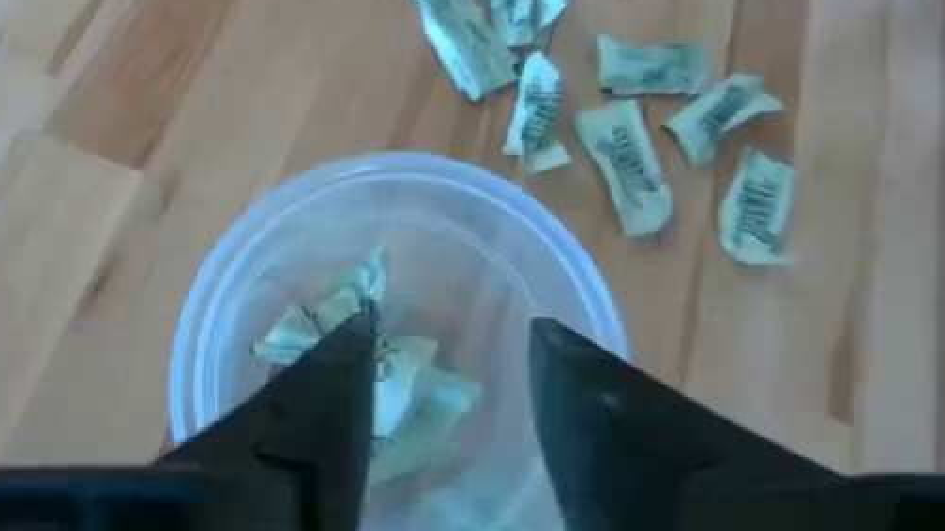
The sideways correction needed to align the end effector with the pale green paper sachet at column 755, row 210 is one hundred forty-nine millimetres right.
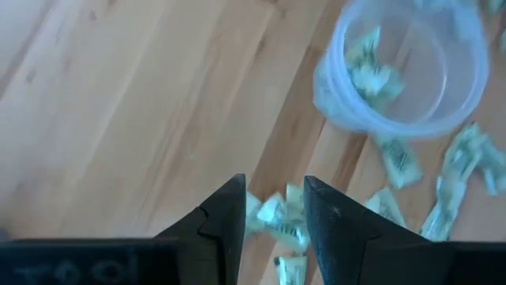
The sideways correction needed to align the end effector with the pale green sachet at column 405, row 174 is one hundred thirty-four millimetres right.
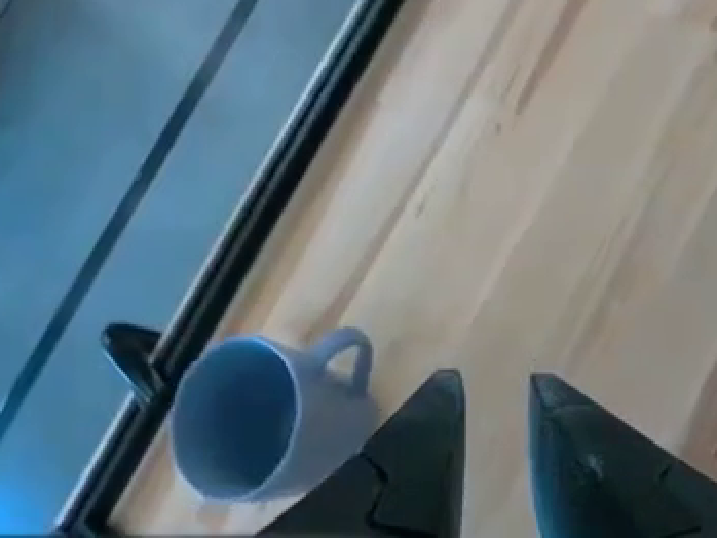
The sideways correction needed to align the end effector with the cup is one hundred nineteen millimetres left.
